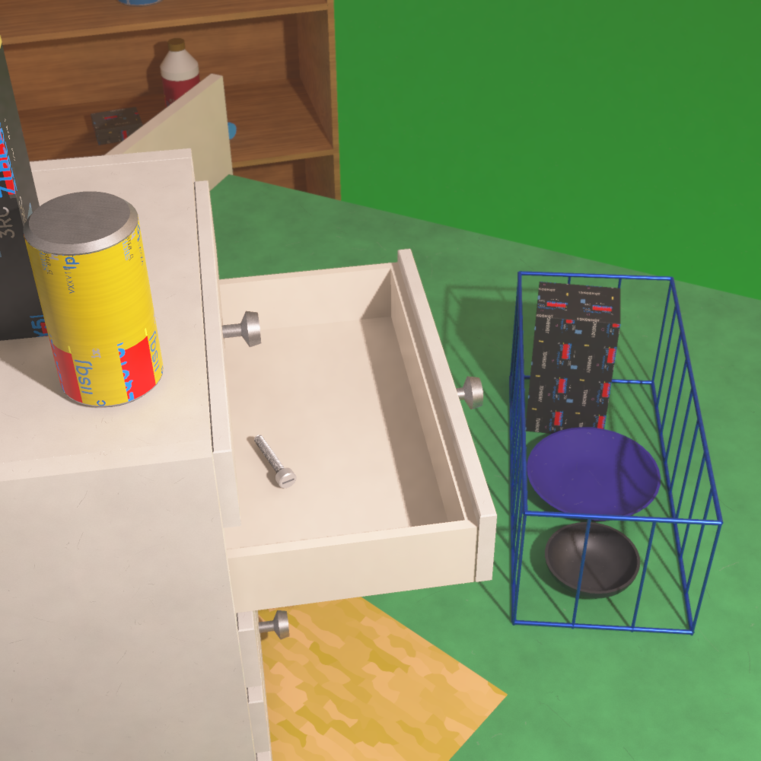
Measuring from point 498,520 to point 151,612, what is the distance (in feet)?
1.898

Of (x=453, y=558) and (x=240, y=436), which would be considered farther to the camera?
(x=240, y=436)

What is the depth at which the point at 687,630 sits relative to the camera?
3.777ft

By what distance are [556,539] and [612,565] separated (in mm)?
64

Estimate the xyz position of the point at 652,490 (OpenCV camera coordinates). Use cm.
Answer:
(30.1, 12.2, 127.9)

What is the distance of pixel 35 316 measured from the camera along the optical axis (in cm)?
77.3

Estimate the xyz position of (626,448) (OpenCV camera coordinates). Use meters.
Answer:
(0.285, 0.079, 1.335)

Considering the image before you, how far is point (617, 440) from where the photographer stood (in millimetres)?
1341

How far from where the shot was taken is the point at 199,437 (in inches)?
27.76

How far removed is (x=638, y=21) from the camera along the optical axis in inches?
149.86

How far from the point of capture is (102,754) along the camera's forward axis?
86.4 centimetres

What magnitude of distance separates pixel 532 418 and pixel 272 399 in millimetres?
463

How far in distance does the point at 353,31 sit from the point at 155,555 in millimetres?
3279

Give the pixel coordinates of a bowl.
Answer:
(601, 561)

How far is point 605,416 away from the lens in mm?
1352

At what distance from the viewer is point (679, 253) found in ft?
9.032

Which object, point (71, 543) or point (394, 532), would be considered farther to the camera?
point (394, 532)

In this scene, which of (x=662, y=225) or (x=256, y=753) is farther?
(x=662, y=225)
